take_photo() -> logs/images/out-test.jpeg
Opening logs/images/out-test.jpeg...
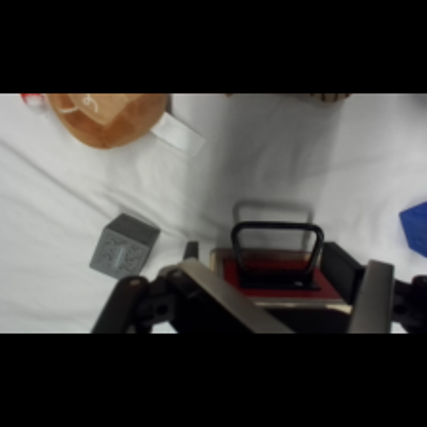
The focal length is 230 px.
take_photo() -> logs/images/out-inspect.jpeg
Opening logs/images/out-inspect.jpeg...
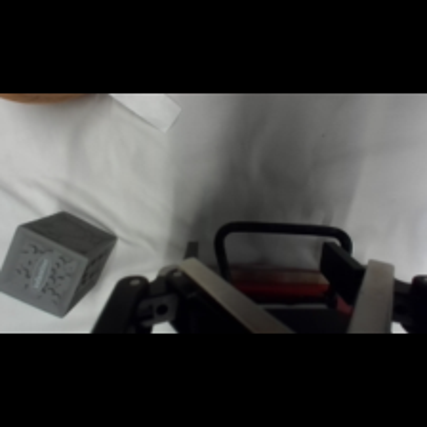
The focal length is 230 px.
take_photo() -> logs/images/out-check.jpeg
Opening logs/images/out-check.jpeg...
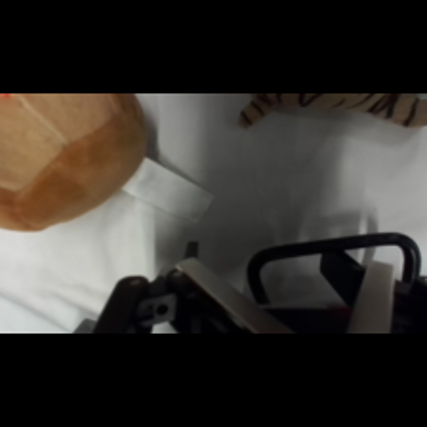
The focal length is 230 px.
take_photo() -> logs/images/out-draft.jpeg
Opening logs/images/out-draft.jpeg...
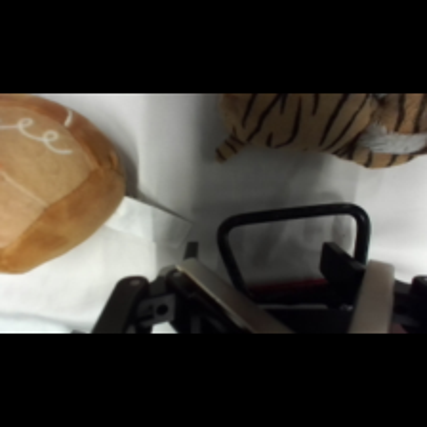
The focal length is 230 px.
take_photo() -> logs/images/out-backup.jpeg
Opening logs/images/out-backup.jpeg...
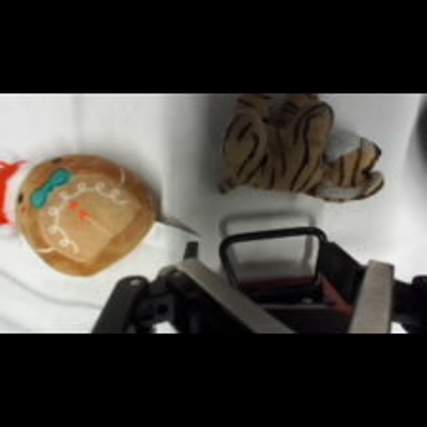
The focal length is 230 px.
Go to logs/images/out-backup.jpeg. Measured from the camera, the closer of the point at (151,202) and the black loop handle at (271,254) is the point at (151,202).
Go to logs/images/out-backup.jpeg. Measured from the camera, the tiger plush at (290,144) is 17.2 centimetres away.
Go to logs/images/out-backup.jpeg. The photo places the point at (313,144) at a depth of 16.7 centimetres.
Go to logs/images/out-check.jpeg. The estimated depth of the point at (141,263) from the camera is 17.9 centimetres.
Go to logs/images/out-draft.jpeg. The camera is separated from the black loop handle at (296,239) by 19.1 centimetres.
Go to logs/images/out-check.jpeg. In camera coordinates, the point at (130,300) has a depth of 8.8 centimetres.
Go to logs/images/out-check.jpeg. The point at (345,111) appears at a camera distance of 16.5 centimetres.
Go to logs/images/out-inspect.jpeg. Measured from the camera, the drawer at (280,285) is 20.9 centimetres away.
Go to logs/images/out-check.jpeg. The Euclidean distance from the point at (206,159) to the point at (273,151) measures 4.9 centimetres.
